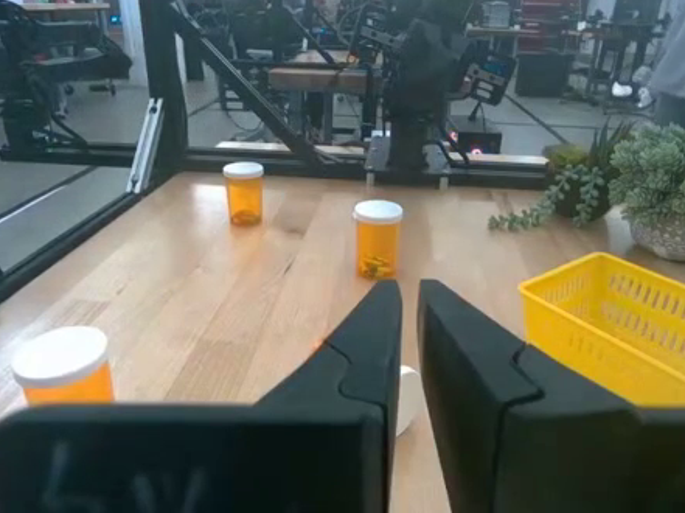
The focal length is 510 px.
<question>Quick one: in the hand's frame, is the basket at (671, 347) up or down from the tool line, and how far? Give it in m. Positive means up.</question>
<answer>-0.157</answer>
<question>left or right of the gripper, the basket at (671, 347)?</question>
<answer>right</answer>
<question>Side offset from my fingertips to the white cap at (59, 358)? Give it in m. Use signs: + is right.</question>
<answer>-0.163</answer>
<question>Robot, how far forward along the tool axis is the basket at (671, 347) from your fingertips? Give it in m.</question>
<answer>0.226</answer>
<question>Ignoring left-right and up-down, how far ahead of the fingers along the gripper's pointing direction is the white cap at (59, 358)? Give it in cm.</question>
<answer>12.0</answer>
